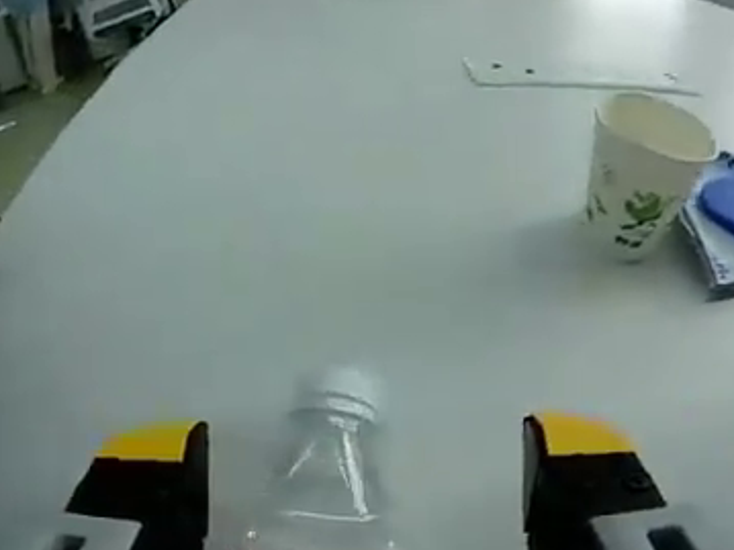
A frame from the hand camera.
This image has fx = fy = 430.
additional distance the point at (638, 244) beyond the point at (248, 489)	4.4 centimetres.
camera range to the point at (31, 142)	196.5 centimetres.
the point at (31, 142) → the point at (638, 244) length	292.4 centimetres.
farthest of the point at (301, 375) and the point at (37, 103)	The point at (37, 103).
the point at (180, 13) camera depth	63.5 centimetres.
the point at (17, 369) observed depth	19.9 centimetres.
